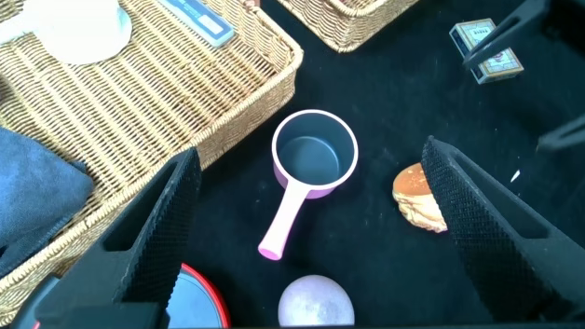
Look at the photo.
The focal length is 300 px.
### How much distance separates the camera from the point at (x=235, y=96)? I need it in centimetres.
36.2 centimetres

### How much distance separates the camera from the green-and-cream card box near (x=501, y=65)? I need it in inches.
16.4 inches

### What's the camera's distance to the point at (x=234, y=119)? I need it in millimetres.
300 millimetres

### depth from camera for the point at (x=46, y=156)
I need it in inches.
11.0 inches

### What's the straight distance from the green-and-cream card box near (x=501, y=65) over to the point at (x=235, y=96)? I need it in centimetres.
36.7 centimetres

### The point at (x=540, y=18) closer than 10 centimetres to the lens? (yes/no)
no

